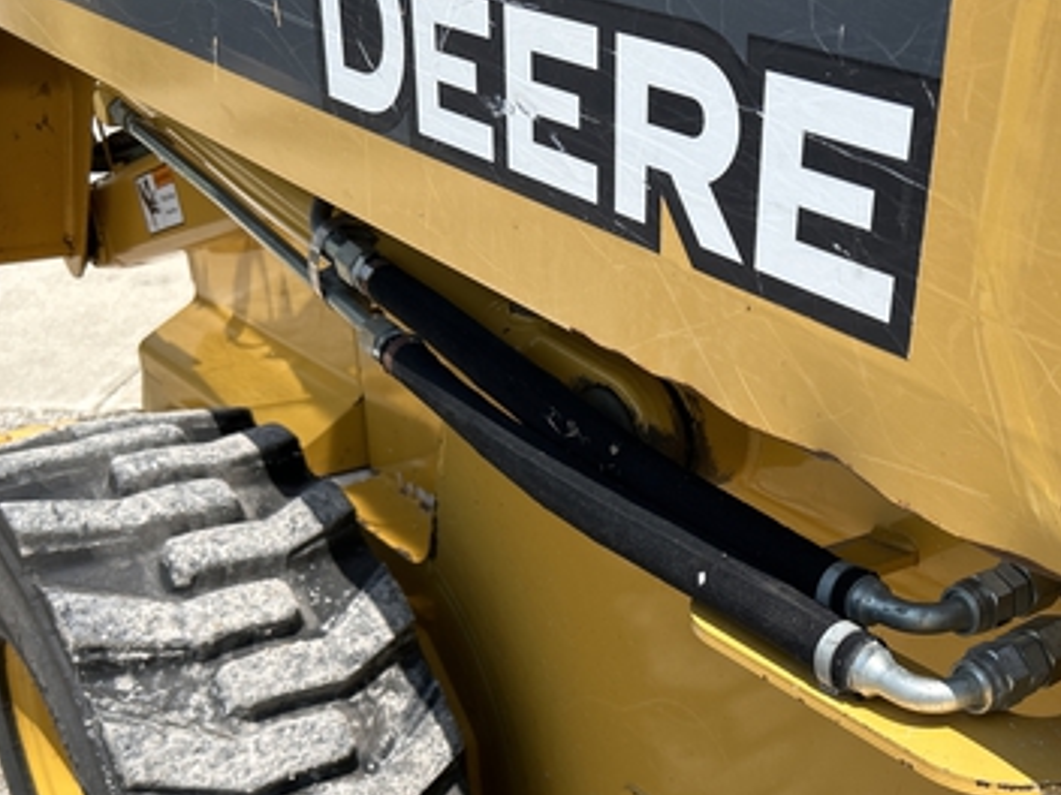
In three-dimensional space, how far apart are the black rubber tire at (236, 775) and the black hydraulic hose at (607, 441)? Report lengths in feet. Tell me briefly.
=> About 1.6 ft.
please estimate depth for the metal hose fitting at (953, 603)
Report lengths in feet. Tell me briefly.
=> 4.6 ft.
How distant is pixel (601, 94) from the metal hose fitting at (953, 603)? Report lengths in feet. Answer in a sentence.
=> It comes to 1.2 ft.
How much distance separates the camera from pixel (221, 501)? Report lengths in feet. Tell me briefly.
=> Roughly 6.9 ft.
